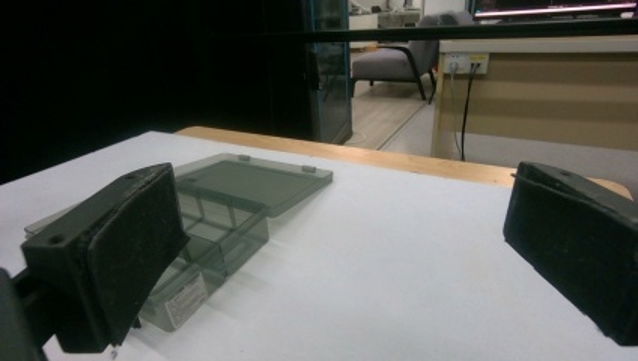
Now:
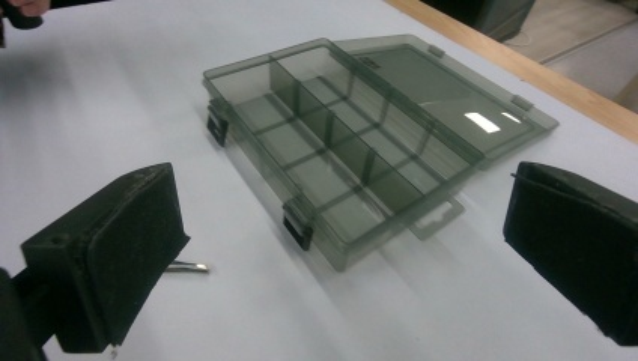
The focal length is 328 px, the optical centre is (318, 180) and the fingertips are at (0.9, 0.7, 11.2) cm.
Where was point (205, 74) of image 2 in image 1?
[26, 229]
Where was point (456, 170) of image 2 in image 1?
[244, 220]
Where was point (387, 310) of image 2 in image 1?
[216, 342]
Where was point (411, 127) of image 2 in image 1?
[220, 209]
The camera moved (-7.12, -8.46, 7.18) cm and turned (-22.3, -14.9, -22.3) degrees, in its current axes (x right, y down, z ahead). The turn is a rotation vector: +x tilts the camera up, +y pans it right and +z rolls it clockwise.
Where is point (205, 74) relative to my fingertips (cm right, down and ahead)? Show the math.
Same point in image 1: (26, 229)
Lens distortion: small
With the camera's turn undone = (26, 229) rotated by (22.3, 14.9, 22.3) degrees = (162, 15)
Shift in y = 15 - 74 = -59 px
Pixels from centre = 15 - 180 = -165 px
Depth = (focal length * move down - pixels from centre * move ahead) / shift = (328 * (-8.46) - (-165) * 7.18) / (-59) = (-2774.88 - (-1184.7)) / (-59) = -1590.18 / (-59) = 27.0 cm
Right of the camera = (x - centre x) * depth / focal length = (205 - 318) * 27.0 / 328 = -9.3 cm
Down from the camera = (y - centre y) * depth / focal length = (74 - 180) * 27.0 / 328 = -8.7 cm
Offset = (right, down, depth) - fingertips = (-9.3, -8.7, 27.0) - (0.9, 0.7, 11.2) = (-10.2, -9.4, 15.8) cm
If I closed now, would that point be between the fingertips? no
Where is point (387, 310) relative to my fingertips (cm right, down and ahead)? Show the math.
Same point in image 1: (216, 342)
Lens distortion: small
With the camera's turn undone = (216, 342) rotated by (22.3, 14.9, 22.3) degrees = (285, 173)
Shift in y = 173 - 310 = -137 px
Pixels from centre = 173 - 180 = -7 px
Depth = (focal length * move down - pixels from centre * move ahead) / shift = (328 * (-8.46) - (-7) * 7.18) / (-137) = (-2774.88 - (-50.26)) / (-137) = -2724.62 / (-137) = 19.9 cm
Right of the camera = (x - centre x) * depth / focal length = (387 - 318) * 19.9 / 328 = 4.2 cm
Down from the camera = (y - centre y) * depth / focal length = (310 - 180) * 19.9 / 328 = 7.9 cm
Offset = (right, down, depth) - fingertips = (4.2, 7.9, 19.9) - (0.9, 0.7, 11.2) = (3.3, 7.2, 8.7) cm
If I closed now, would that point be between the fingertips? no
